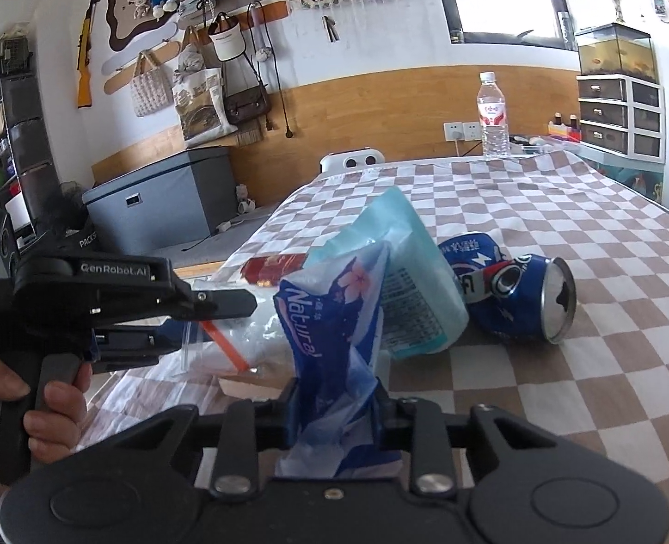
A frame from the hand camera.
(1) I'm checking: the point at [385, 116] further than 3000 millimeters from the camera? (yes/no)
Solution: no
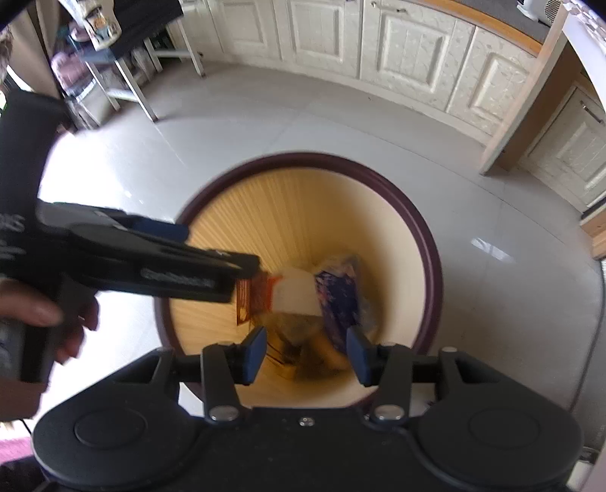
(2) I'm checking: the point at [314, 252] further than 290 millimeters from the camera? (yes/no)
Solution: yes
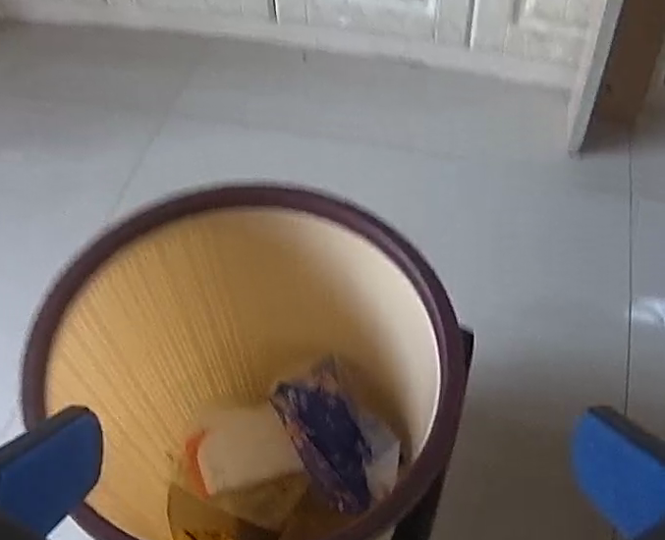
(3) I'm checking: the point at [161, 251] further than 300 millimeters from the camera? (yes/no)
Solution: yes
